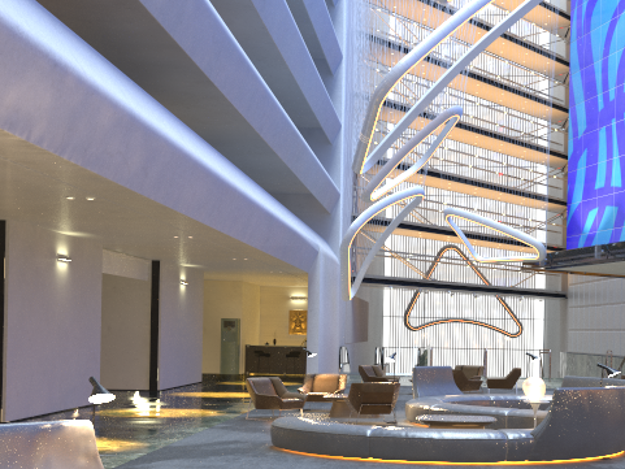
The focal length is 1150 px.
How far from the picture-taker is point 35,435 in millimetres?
8073

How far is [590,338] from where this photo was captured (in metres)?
57.3

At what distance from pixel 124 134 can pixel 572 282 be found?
5028cm

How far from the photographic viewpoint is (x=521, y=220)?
195 ft

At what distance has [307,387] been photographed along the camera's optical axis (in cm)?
2391

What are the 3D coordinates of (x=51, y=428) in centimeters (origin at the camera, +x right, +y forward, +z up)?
(-181, 819, -135)

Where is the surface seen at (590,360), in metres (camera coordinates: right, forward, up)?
(14.05, 57.02, -6.34)

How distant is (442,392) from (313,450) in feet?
26.8

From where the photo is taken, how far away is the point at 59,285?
74.7 ft

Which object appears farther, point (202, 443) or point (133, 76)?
point (133, 76)

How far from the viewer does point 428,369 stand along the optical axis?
74.4ft

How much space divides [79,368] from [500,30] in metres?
15.0

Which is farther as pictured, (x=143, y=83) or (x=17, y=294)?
(x=143, y=83)

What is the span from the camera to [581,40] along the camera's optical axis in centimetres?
4426

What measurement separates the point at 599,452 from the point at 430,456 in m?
2.41

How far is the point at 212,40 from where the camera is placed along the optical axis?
19740 millimetres

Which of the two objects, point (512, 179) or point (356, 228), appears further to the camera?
point (512, 179)

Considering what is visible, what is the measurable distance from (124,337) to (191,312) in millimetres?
3912

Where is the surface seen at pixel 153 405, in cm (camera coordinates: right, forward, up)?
(-335, 2482, -366)

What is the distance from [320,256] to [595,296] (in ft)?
82.2

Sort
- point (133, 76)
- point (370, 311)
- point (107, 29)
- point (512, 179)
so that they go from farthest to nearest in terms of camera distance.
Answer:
point (370, 311), point (512, 179), point (133, 76), point (107, 29)

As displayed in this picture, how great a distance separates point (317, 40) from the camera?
4108cm

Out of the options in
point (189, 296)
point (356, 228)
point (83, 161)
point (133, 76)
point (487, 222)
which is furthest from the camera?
point (487, 222)
